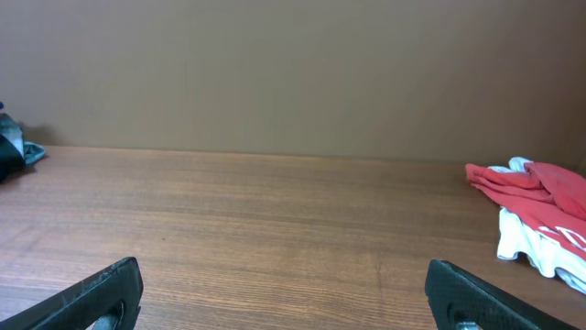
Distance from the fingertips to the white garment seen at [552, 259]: forty centimetres.
